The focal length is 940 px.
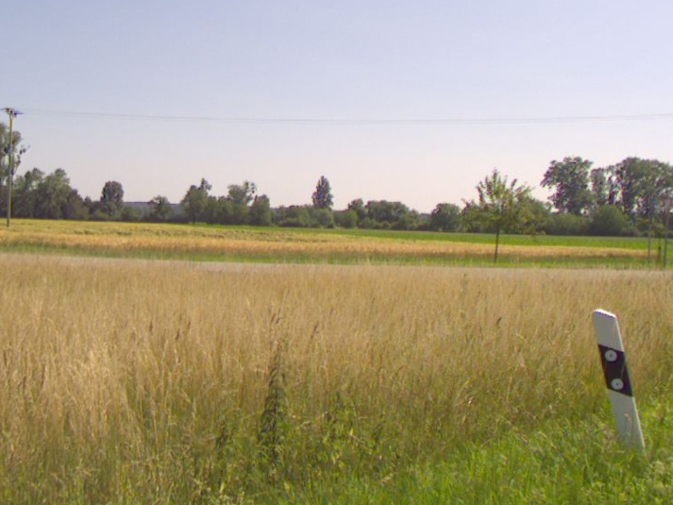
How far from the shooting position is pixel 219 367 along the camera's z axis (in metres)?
8.02

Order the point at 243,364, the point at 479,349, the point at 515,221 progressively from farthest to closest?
the point at 515,221 → the point at 479,349 → the point at 243,364

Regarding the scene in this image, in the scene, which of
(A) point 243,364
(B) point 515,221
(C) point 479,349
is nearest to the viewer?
(A) point 243,364

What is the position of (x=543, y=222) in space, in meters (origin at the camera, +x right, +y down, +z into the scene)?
(9.14, -1.41, 46.99)

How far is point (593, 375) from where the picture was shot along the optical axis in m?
9.70

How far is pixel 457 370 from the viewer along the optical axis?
7281mm

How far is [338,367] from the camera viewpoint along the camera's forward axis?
7.32 metres

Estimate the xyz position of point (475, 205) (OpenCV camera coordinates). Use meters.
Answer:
(6.28, -2.17, 47.43)

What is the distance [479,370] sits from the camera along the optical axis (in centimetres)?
829

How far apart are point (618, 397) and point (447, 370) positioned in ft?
5.17

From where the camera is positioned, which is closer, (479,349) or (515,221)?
(479,349)

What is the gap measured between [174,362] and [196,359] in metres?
0.22

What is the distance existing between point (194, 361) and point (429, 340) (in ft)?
6.08

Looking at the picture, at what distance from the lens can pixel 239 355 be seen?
24.3ft

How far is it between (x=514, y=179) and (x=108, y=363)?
42.5 meters

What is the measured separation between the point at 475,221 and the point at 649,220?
9.60 m

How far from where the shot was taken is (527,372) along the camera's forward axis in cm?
843

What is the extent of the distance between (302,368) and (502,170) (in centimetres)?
3986

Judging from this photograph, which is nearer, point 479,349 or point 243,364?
point 243,364

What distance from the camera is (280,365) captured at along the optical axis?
7194mm

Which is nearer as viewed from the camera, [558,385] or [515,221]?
[558,385]

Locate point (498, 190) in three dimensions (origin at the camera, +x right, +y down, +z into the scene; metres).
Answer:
(7.19, -2.80, 46.50)

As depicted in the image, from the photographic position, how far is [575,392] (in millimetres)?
8698
